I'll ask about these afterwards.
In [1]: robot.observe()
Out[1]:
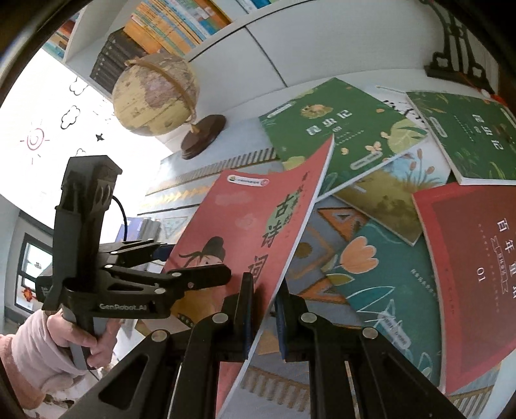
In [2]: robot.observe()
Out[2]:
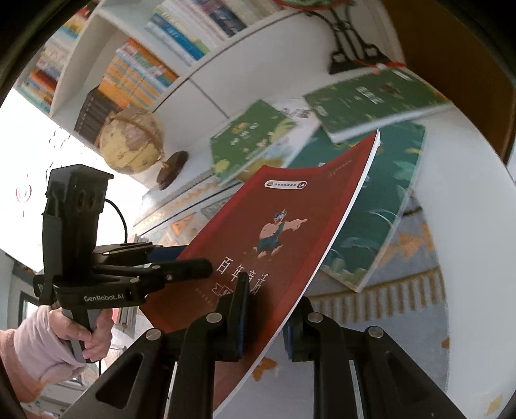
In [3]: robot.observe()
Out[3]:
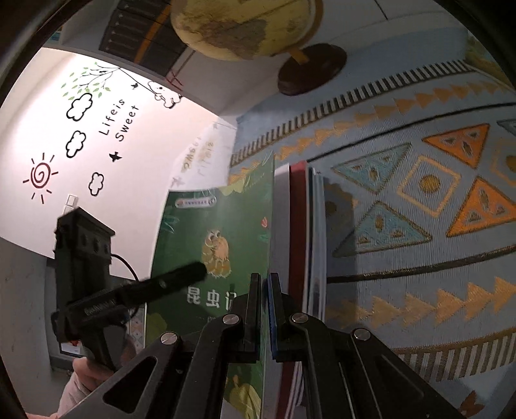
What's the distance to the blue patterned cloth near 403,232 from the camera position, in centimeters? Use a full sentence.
The distance from the camera to the blue patterned cloth near 403,232 is 12.5 cm.
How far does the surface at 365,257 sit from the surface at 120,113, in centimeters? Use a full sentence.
distance from the surface at 120,113 to the surface at 365,257 is roughly 193.6 cm
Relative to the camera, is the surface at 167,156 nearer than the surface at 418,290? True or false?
False
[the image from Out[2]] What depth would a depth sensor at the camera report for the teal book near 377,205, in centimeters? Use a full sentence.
The estimated depth of the teal book near 377,205 from the camera is 17.3 cm.
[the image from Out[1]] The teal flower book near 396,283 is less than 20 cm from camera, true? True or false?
True
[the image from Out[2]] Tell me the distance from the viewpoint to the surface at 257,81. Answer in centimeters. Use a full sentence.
The distance from the camera to the surface at 257,81 is 40.3 cm.
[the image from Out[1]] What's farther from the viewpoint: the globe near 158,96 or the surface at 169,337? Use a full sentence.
Checking the globe near 158,96 against the surface at 169,337, the farther from the camera turns out to be the globe near 158,96.
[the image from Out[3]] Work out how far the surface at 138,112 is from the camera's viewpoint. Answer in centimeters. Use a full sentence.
Relative to the camera, the surface at 138,112 sits at a depth of 130.9 cm.
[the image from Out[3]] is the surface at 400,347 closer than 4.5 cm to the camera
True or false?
False
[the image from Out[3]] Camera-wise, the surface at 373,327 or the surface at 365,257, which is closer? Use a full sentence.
Looking at the surface at 373,327 and the surface at 365,257, what sits nearer the lens is the surface at 373,327.
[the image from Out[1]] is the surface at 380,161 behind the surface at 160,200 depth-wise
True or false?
False
